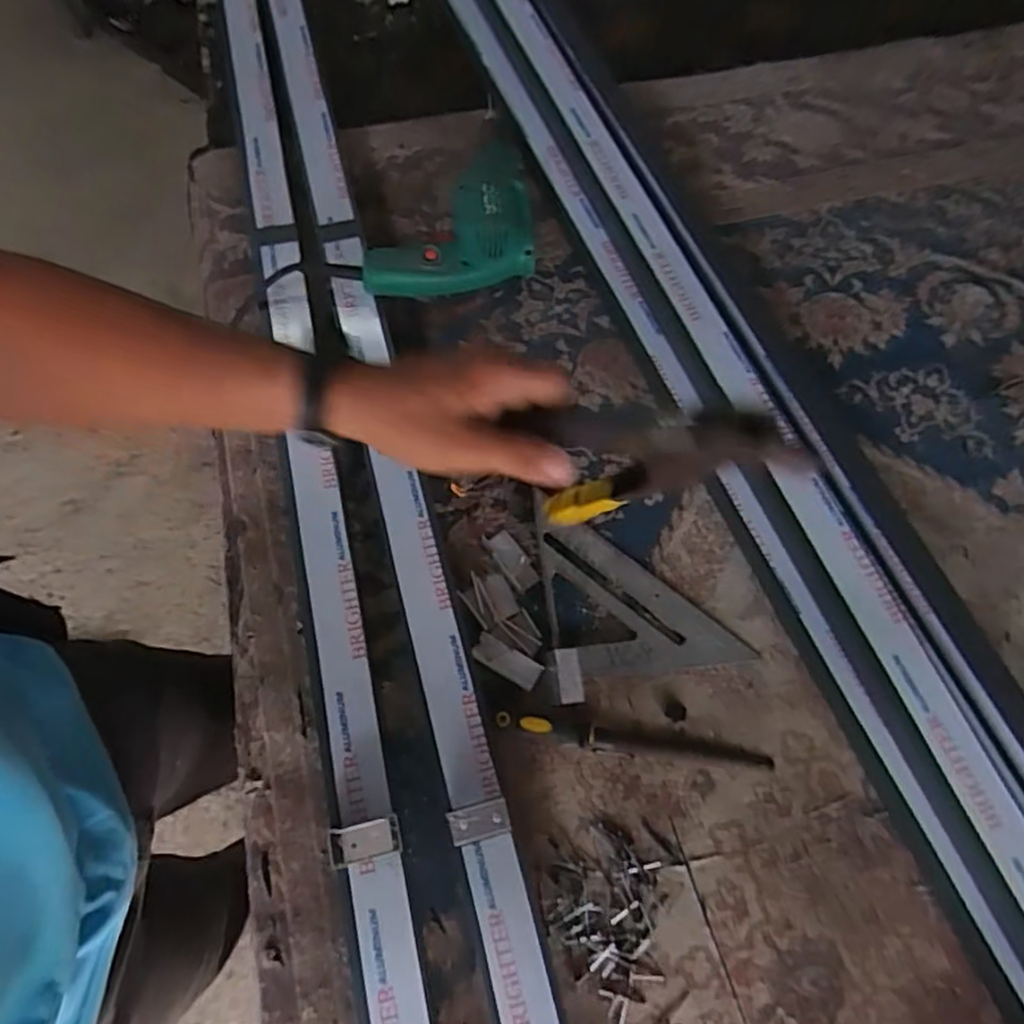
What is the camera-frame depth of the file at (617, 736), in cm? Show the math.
Edge pixels: (495, 720), (774, 761)
True size across the view: about 22.9 cm
Size in the image = sqrt((774 - 495)^2 + (761 - 720)^2) = 282 px
Focal length: about 660 px
Depth = focal length * true size / size in the image = 660 * 22.9 / 282 = 53.6 cm
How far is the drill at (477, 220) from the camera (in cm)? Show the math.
Edge pixels: (364, 255), (535, 255)
True size across the view: about 18.2 cm
Size in the image = 535 - 364 = 171 px
Depth = focal length * true size / size in the image = 660 * 18.2 / 171 = 70.2 cm
